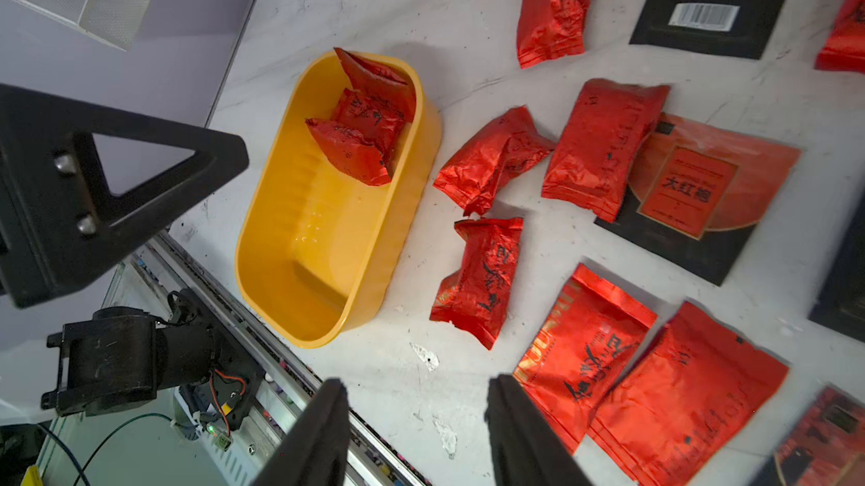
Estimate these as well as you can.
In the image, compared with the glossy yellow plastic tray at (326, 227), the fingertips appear lower.
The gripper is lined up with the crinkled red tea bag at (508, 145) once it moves 0.070 meters to the right and 0.002 meters up.
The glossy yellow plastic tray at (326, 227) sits 0.309 meters from the gripper's fingertips.
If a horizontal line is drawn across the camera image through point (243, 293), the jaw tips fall below it.
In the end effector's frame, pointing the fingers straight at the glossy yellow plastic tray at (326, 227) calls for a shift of 0.102 meters to the left and 0.112 meters down.
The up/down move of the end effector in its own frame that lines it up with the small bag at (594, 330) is 0.089 meters down.
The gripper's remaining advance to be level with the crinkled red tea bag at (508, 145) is 0.193 meters.
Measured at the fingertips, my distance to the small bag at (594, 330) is 0.184 meters.
